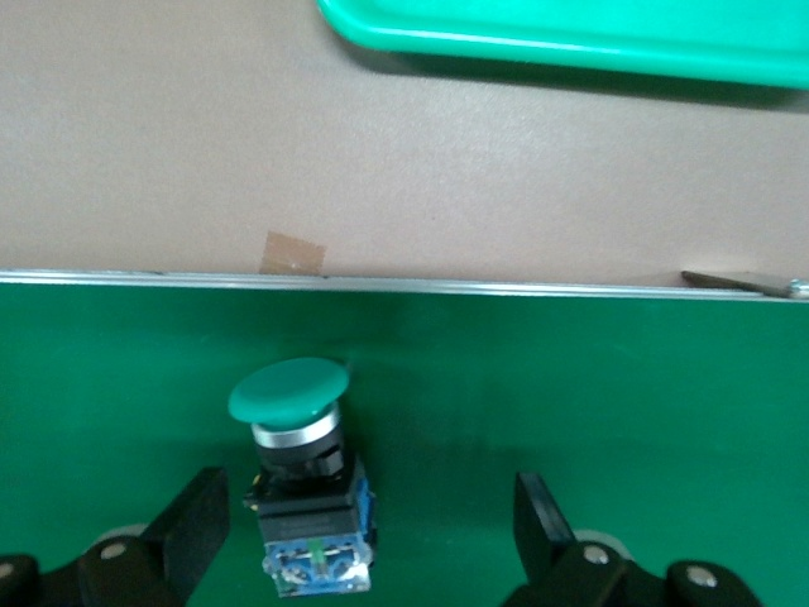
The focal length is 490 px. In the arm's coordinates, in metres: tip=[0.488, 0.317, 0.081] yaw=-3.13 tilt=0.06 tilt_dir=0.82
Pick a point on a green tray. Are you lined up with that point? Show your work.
Green tray: pixel (737, 41)
Going straight down, the gripper lands at: (380, 458)
Error right in the image ≈ 0.157 m
Error up in the image ≈ 0.164 m
Image right, in the arm's axes = (cos(yaw), sin(yaw)) = (cos(-3.13), sin(-3.13)) = (-1.000, -0.012)
Image up, in the arm's axes = (-sin(yaw), cos(yaw)) = (0.012, -1.000)
Move = error right × image right + error up × image up = 0.157 × (-1.000, -0.012) + 0.164 × (0.012, -1.000) = (-0.155, -0.166) m
Goal = tip + move = (0.488, 0.317) + (-0.155, -0.166) = (0.333, 0.151) m
Distance to move = √((-0.155)² + (-0.166)²) = 0.227 m
Lined up (within 0.02 m)? 0.227 ≥ 0.02, so no
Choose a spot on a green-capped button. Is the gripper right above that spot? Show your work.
Green-capped button: pixel (285, 397)
Going straight down, the gripper lands at: (380, 458)
Error right in the image ≈ -0.030 m
Error up in the image ≈ 0.030 m
Image right, in the arm's axes = (cos(yaw), sin(yaw)) = (cos(-3.13), sin(-3.13)) = (-1.000, -0.012)
Image up, in the arm's axes = (-sin(yaw), cos(yaw)) = (0.012, -1.000)
Move = error right × image right + error up × image up = -0.030 × (-1.000, -0.012) + 0.030 × (0.012, -1.000) = (0.030, -0.030) m
Goal = tip + move = (0.488, 0.317) + (0.030, -0.030) = (0.518, 0.287) m
Distance to move = √(0.030² + (-0.030)²) = 0.042 m
Lined up (within 0.02 m)? 0.042 ≥ 0.02, so no
